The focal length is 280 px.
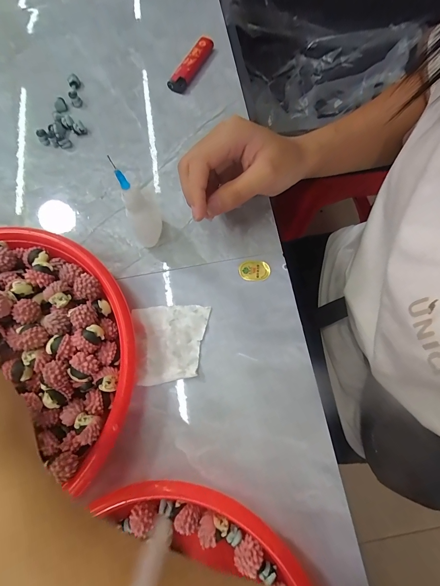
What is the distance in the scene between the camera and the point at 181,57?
36.9 cm

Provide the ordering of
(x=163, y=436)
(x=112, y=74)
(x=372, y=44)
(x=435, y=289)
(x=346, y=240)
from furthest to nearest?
(x=372, y=44)
(x=346, y=240)
(x=112, y=74)
(x=163, y=436)
(x=435, y=289)

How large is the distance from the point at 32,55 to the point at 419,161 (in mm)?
442

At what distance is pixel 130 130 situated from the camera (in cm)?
31.1

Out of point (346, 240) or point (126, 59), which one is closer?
point (126, 59)

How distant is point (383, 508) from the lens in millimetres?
361

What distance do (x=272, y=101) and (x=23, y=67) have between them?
43.6 centimetres

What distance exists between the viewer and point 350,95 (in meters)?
0.595

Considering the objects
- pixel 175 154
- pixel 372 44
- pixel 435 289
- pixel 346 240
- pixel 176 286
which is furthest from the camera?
pixel 372 44

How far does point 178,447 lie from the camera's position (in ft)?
0.724

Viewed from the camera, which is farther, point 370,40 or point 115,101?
point 370,40

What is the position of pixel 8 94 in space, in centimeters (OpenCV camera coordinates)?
(-24.4, -22.9, 32.6)

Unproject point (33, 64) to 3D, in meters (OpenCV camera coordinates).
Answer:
(-0.224, -0.275, 0.339)

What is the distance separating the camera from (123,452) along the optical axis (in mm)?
222

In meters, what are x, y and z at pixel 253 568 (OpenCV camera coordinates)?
(0.021, 0.175, 0.179)

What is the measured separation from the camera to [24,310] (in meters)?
0.217

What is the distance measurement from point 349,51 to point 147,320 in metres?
0.772

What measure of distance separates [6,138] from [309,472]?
450 millimetres

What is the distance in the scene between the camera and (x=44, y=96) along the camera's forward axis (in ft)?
1.109

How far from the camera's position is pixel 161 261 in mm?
264

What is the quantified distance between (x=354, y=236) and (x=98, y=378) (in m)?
0.382

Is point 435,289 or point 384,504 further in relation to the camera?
point 384,504

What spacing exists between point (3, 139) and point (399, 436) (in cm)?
55.5
